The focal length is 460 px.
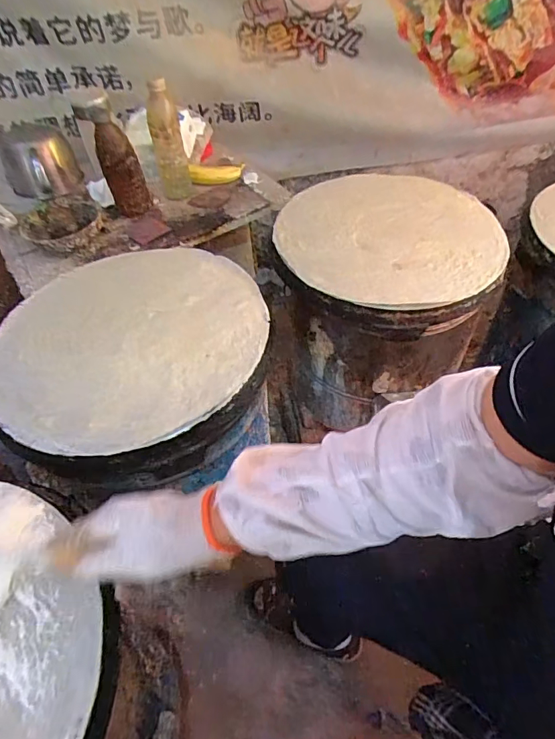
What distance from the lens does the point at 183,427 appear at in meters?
0.554

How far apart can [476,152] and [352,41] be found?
0.489 metres

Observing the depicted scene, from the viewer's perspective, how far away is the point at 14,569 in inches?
17.92

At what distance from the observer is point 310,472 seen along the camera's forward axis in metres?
0.370

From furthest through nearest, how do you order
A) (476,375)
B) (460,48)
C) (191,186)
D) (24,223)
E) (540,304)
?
(460,48) → (191,186) → (24,223) → (540,304) → (476,375)

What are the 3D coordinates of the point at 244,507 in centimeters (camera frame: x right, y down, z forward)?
(-2.5, 10.8, 36.4)

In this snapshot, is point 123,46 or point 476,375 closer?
point 476,375

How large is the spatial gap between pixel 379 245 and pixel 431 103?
70.2 centimetres

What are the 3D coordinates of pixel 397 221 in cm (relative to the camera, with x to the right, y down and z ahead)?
(20.9, -25.7, 79.6)

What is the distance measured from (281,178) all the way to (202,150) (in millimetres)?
296

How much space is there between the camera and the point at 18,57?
3.644 feet

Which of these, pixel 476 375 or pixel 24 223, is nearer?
pixel 476 375

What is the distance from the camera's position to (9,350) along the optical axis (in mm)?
668

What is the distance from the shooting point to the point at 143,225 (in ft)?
3.078

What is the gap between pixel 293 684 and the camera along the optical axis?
97.2 cm

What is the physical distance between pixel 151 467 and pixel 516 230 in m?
1.467

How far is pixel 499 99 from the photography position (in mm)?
1230

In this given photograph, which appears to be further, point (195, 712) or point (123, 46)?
point (123, 46)

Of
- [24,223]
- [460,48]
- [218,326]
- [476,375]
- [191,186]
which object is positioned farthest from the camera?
[460,48]

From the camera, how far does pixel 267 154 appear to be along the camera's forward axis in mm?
1234

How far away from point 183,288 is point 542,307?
633 millimetres

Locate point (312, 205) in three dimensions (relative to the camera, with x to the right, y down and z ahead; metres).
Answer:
(0.065, -0.303, 0.850)

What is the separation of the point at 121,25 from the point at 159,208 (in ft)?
1.402
